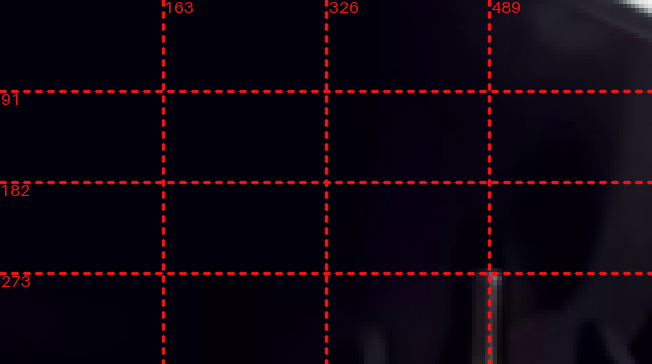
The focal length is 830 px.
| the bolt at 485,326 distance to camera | 7 in. |
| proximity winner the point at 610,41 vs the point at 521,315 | The point at 610,41. |
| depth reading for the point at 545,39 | 6 in. |
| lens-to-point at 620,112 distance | 6 in. |
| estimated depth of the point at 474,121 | 7 in. |
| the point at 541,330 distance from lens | 7 in. |
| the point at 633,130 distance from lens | 7 in. |
